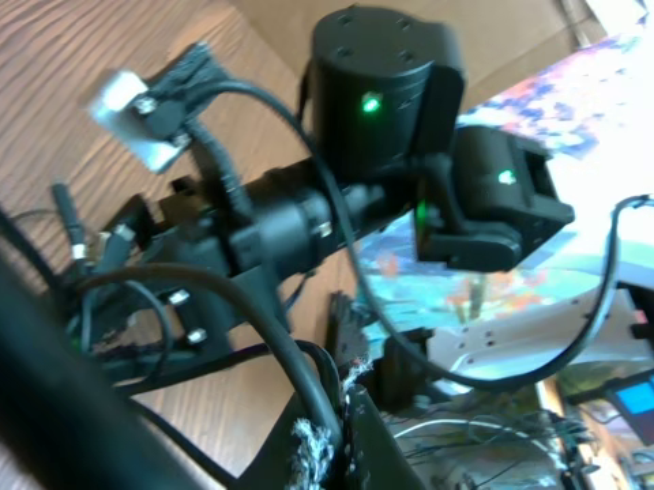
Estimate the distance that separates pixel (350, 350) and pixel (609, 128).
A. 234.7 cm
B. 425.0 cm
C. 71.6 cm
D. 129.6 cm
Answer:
C. 71.6 cm
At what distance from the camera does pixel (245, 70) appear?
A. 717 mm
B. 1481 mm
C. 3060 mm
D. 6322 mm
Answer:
A. 717 mm
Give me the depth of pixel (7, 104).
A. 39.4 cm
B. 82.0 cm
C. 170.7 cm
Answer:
A. 39.4 cm
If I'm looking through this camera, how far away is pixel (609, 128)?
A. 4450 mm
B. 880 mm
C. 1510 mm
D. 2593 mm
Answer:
B. 880 mm
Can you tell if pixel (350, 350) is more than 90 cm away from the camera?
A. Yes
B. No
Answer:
B. No
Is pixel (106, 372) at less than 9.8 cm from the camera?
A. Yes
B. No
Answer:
B. No
